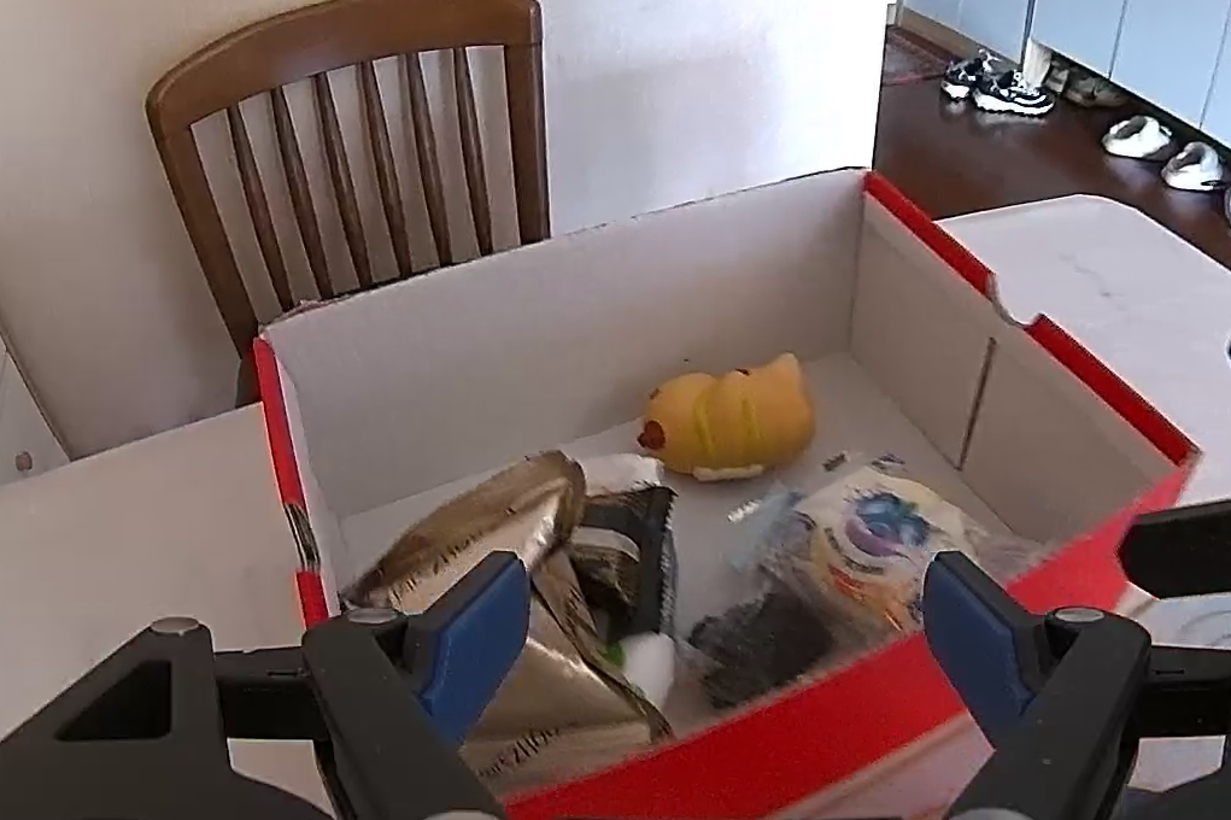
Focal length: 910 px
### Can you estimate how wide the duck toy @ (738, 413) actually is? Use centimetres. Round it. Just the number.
5

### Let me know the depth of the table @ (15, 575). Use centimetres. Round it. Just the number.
34

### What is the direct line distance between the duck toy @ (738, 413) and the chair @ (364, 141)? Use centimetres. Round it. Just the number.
80

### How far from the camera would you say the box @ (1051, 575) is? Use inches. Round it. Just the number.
10

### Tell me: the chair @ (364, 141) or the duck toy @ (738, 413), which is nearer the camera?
duck toy

